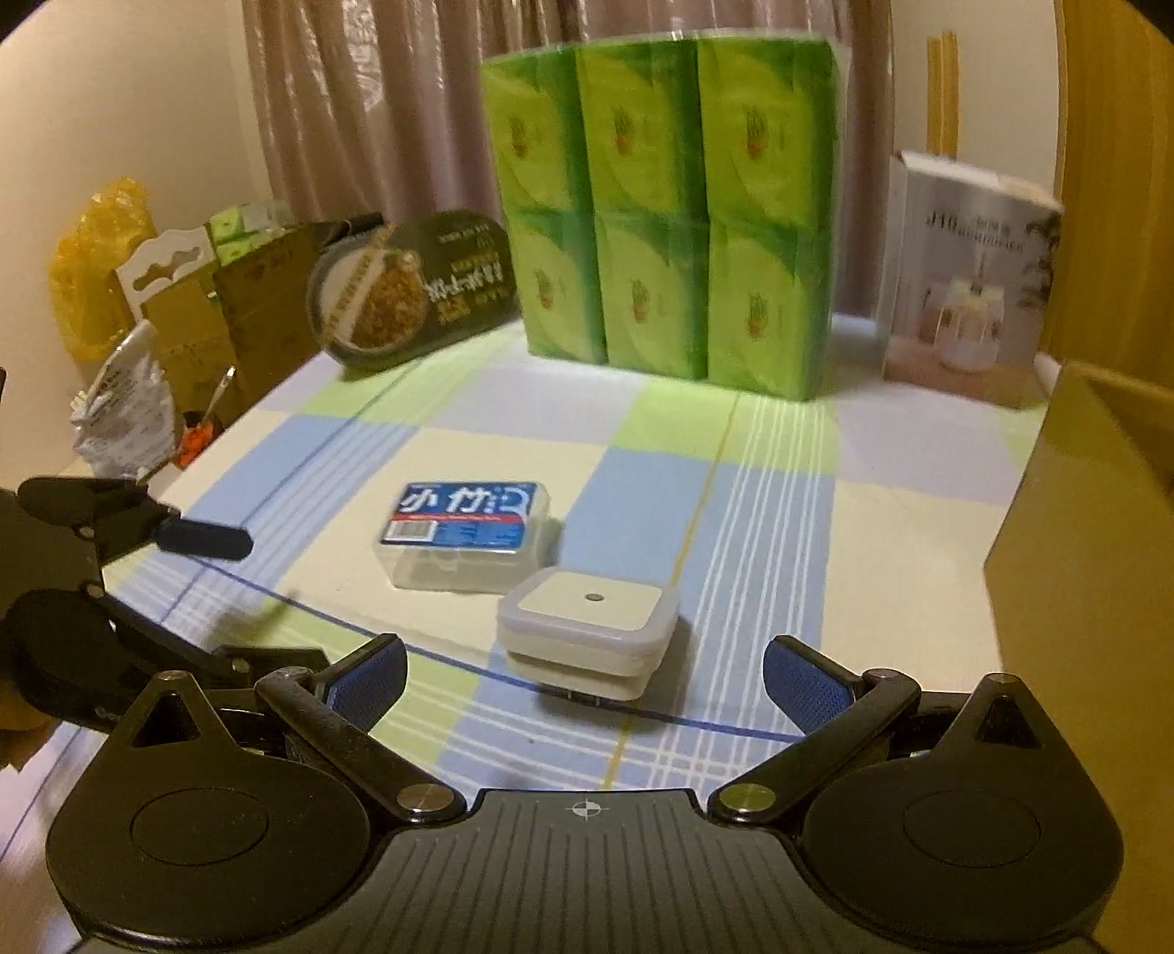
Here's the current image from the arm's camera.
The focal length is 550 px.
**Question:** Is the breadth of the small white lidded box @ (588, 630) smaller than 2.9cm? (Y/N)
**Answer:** N

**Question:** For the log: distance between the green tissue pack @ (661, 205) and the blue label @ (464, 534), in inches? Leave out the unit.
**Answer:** 9.9

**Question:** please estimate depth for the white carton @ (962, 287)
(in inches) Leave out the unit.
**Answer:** 12.4

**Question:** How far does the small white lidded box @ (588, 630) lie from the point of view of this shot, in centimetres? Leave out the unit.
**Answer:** 18.8

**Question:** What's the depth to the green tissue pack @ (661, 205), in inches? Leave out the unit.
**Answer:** 12.9

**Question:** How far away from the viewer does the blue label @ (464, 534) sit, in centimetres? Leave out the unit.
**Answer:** 25.8

